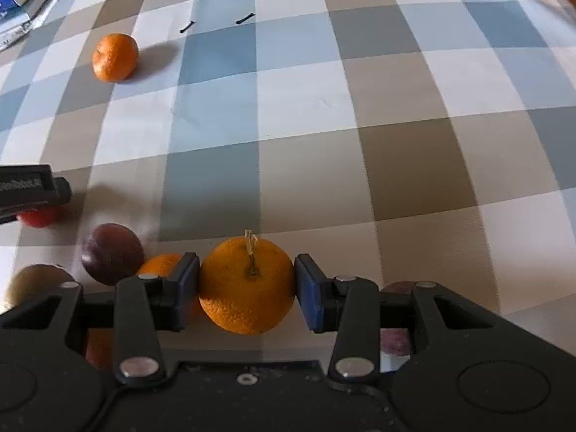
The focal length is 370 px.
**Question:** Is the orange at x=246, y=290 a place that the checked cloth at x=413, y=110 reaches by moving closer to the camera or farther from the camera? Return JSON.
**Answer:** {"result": "closer"}

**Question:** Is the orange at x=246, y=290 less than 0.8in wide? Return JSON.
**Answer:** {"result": false}

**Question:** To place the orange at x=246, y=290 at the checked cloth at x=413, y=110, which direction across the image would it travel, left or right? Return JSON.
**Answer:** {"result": "right"}

